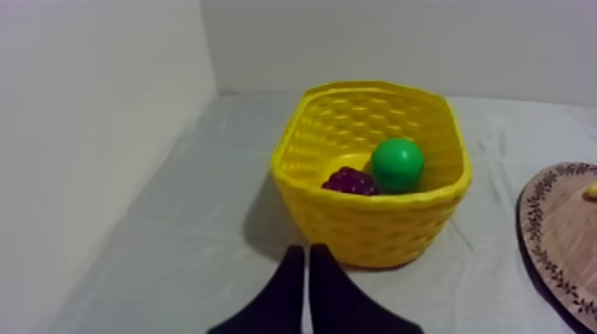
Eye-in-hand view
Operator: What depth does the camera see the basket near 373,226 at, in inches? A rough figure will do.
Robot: Somewhere near 12 in.
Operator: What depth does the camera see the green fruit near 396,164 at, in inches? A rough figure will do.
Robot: Somewhere near 16 in.
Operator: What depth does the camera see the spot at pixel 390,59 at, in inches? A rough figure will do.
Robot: Somewhere near 26 in.
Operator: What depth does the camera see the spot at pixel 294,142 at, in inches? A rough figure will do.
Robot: Somewhere near 16 in.
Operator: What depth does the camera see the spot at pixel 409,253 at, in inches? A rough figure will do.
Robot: Somewhere near 13 in.
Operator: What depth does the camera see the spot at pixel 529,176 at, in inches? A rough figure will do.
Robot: Somewhere near 17 in.
